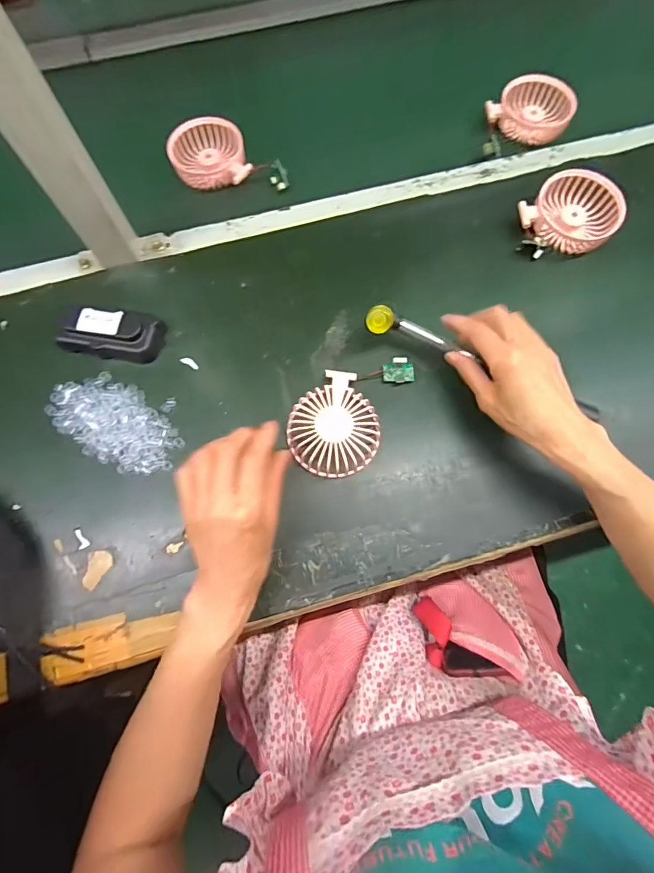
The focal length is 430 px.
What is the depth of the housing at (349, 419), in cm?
42.2
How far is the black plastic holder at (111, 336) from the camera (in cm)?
44.4
